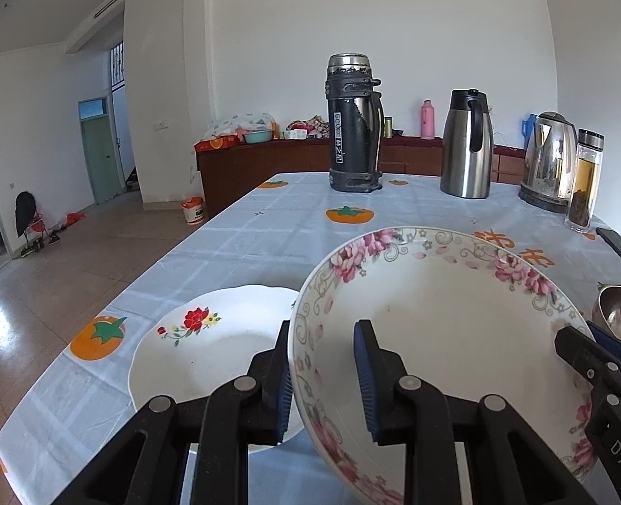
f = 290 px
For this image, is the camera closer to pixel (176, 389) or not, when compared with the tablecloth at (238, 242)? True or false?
true
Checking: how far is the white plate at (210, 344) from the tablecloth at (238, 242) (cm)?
Close to 22.9 cm.
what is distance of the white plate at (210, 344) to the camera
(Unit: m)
Close to 0.239 m.
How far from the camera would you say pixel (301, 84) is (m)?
About 2.390 m.
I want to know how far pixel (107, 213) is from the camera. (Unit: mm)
That's 3823 mm.
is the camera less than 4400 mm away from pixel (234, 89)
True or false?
true
